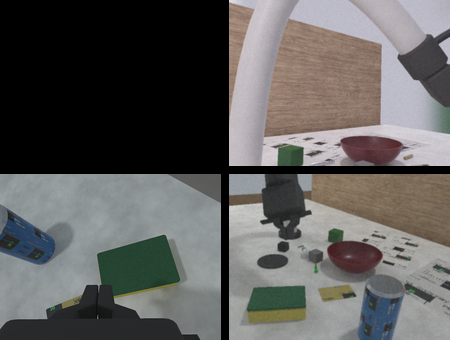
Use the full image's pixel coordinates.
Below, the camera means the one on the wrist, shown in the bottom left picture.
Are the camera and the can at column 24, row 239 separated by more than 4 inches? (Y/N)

Y

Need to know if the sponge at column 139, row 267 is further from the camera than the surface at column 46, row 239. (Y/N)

N

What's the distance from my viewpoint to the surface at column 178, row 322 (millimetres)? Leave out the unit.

236

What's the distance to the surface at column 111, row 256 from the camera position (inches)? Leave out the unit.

10.1

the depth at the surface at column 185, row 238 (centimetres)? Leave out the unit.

26.7

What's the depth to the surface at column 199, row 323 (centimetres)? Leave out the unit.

22.8

